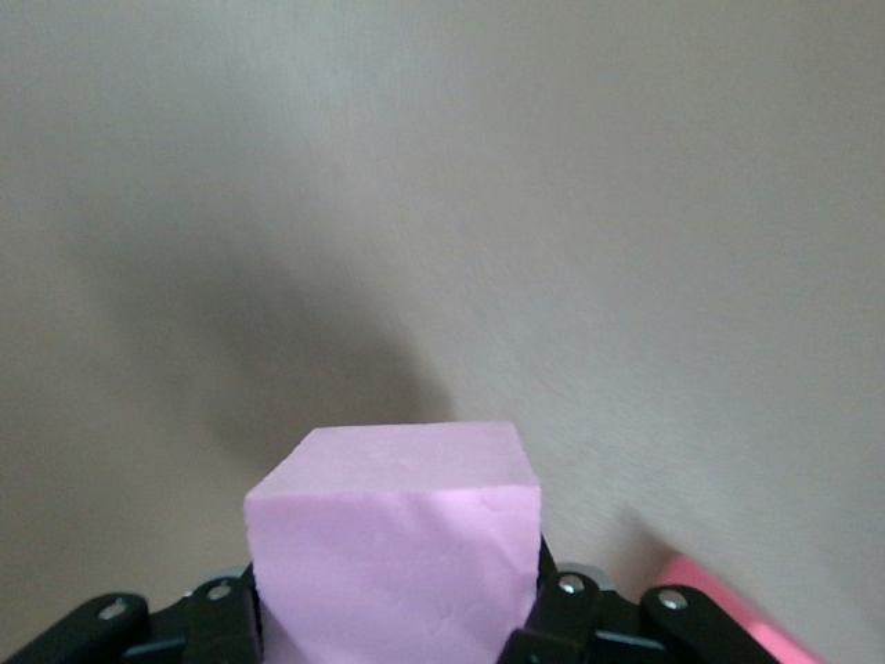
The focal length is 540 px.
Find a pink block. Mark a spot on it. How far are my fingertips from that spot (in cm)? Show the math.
Where the fingertips would meet: pixel (410, 529), depth ≈ 16.4 cm
Pink block: pixel (394, 536), depth ≈ 10.6 cm
Ahead = object depth - fingertip depth = 10.6 - 16.4 = -5.8 cm
Right of the fingertips ≈ 0.1 cm
Down from the fingertips ≈ -2.0 cm
Distance = sqrt(ahead^2 + right^2 + down^2) = sqrt((-5.8)^2 + 0.1^2 + (-2.0)^2) = 6.1 cm
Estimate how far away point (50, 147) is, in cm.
22.7
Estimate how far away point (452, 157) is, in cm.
23.6
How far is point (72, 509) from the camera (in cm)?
22.8
